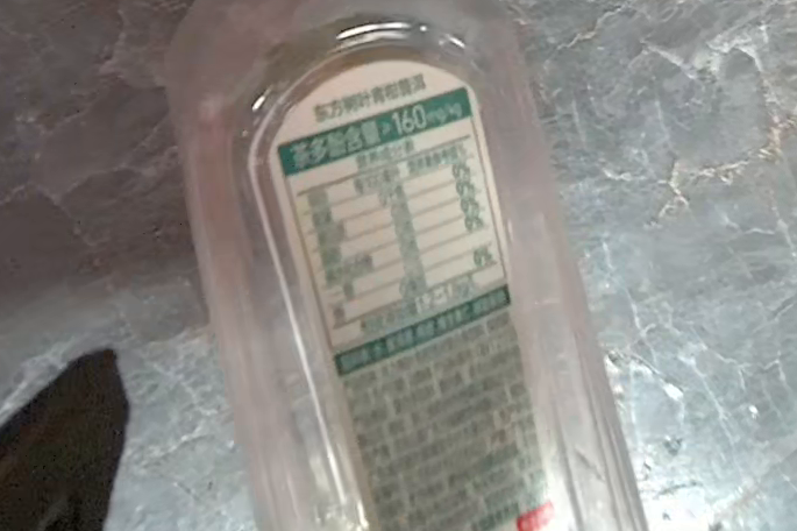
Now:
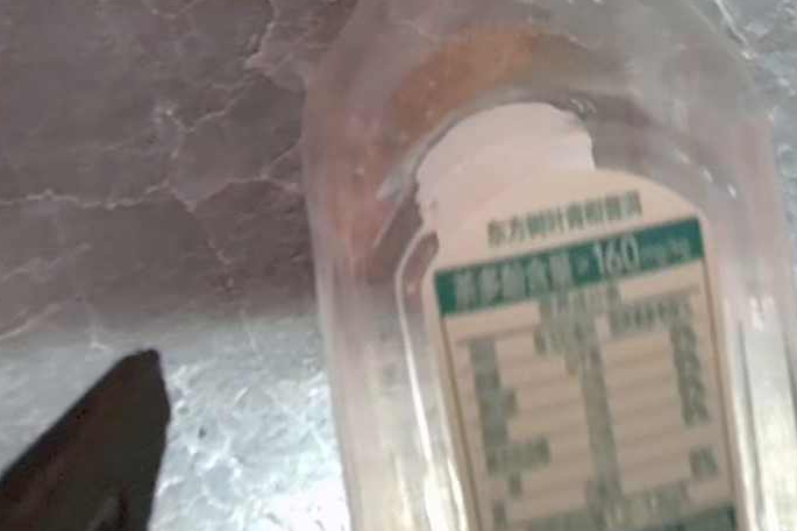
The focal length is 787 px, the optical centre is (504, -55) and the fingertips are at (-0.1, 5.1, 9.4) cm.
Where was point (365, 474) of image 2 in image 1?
[233, 333]
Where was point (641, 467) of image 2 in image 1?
[439, 265]
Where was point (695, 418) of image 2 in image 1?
[474, 227]
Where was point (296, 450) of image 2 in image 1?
[165, 402]
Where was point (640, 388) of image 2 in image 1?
[434, 209]
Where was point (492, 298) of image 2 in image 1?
[322, 159]
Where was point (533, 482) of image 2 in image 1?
[361, 286]
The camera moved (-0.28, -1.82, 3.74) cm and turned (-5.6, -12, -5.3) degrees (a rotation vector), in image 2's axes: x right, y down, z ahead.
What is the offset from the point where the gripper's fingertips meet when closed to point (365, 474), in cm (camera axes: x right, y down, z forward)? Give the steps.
In image 1: (233, 333)
Lens distortion: small
Corrected for the turn = (233, 333) rotated by (5.6, 12, 5.3) degrees = (386, 208)
Disparity in y = 208 - 474 = -266 px
Pixels from centre = 208 - (-55) = 263 px
Depth = (focal length * move down - pixels from centre * move ahead) / disparity = (787 * (-1.82) - 263 * 3.74) / (-266) = (-1432.34 - 983.62) / (-266) = -2415.96 / (-266) = 9.1 cm
Right of the camera: about -1.6 cm
Down from the camera: about 5.7 cm
Offset = (right, down, depth) - fingertips = (-1.6, 5.7, 9.1) - (-0.1, 5.1, 9.4) = (-1.5, 0.6, -0.3) cm
Between the fingers? yes
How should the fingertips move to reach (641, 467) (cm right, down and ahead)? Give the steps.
In image 1: (439, 265)
Lens distortion: small
Corrected for the turn = (439, 265) rotated by (5.6, 12, 5.3) degrees = (579, 179)
Disparity in y = 179 - 467 = -288 px
Pixels from centre = 179 - (-55) = 234 px
Depth = (focal length * move down - pixels from centre * move ahead) / disparity = (787 * (-1.82) - 234 * 3.74) / (-288) = (-1432.34 - 875.16) / (-288) = -2307.5 / (-288) = 8.0 cm
Right of the camera: about 1.4 cm
Down from the camera: about 5.0 cm
Offset = (right, down, depth) - fingertips = (1.4, 5.0, 8.0) - (-0.1, 5.1, 9.4) = (1.5, -0.1, -1.4) cm
Between the fingers? yes
